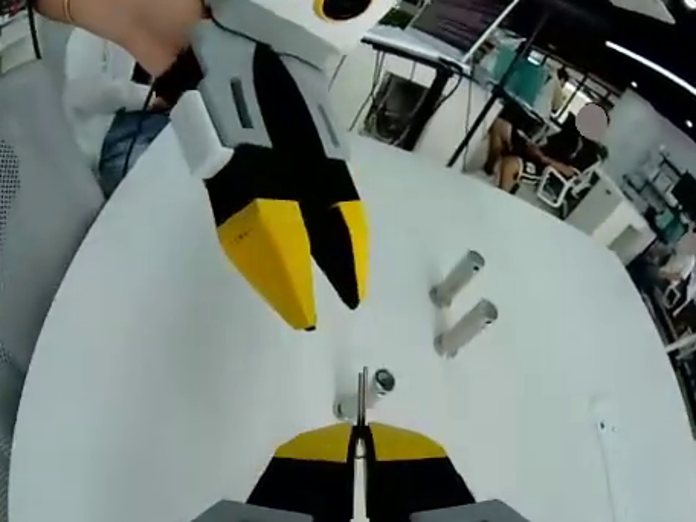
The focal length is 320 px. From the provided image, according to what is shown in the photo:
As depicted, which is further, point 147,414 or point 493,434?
point 493,434

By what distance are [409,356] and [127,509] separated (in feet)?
0.791

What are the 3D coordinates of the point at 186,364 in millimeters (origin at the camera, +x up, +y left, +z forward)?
(-68, 108, 190)

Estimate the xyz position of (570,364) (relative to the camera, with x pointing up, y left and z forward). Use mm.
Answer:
(-129, -290, 334)

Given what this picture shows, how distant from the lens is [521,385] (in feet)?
0.922

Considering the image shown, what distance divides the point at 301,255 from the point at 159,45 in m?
0.143

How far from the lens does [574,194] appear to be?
2.831 m

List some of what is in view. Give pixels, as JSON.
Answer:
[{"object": "cotter pin", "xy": [364, 393]}]

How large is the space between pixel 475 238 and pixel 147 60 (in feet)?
1.385

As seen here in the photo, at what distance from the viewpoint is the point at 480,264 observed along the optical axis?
0.273 m

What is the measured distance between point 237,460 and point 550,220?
2.424 feet

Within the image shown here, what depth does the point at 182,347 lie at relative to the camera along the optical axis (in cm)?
19.6

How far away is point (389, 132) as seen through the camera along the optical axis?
2.358 meters

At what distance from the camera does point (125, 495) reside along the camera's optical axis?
11.6 cm

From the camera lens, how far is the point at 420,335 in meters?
0.279

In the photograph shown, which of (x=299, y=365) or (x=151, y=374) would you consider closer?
(x=151, y=374)

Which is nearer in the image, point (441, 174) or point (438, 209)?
point (438, 209)

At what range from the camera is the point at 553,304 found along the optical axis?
1.329 ft
